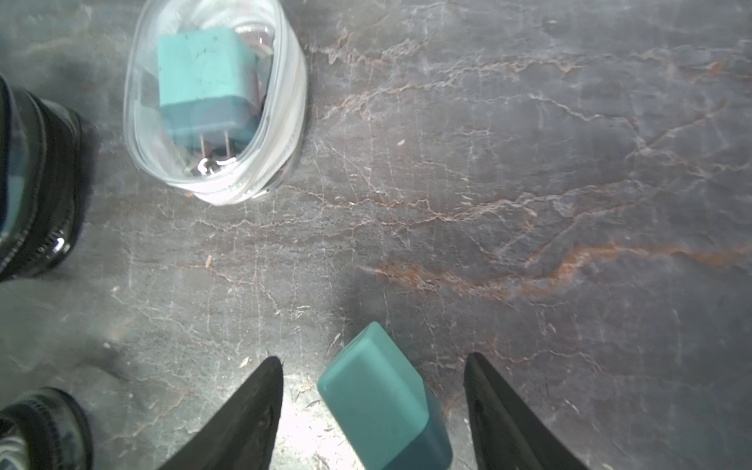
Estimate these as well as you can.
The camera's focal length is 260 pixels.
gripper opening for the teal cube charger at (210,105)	1.8 inches
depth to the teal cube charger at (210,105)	4.8 inches
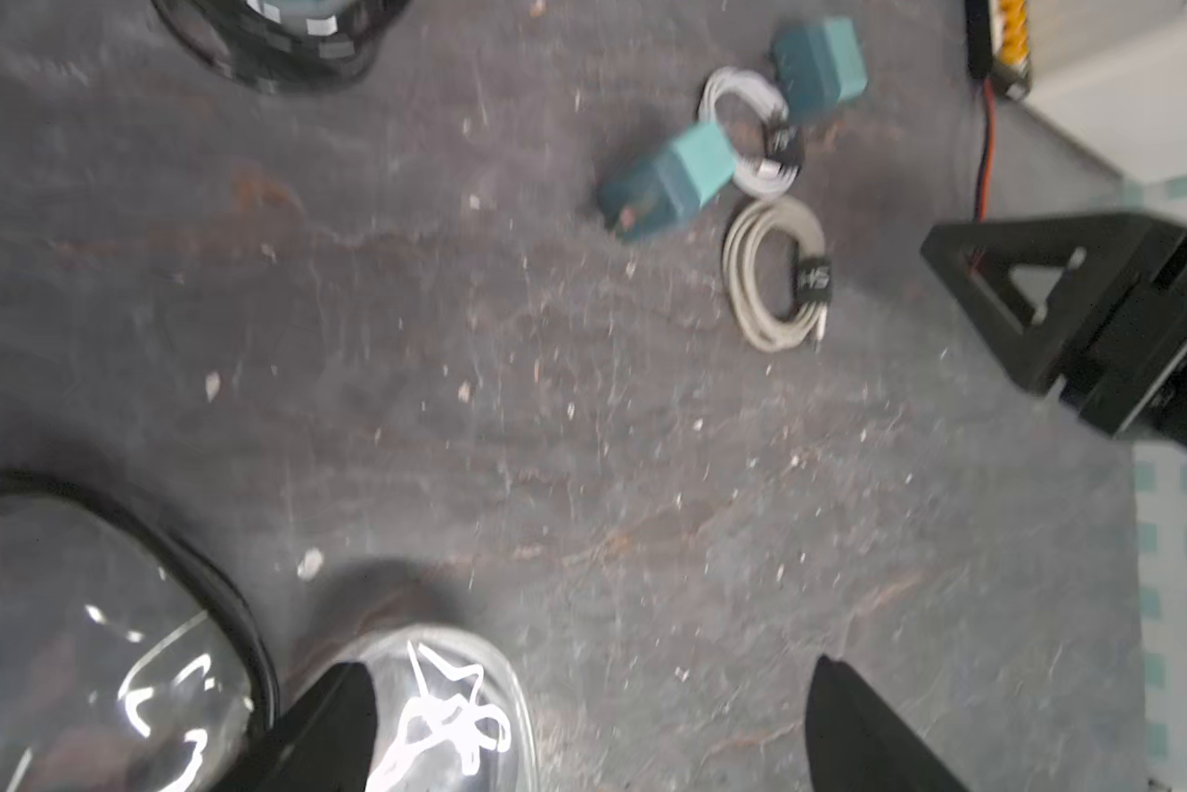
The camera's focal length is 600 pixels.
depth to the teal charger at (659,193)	9.3 inches
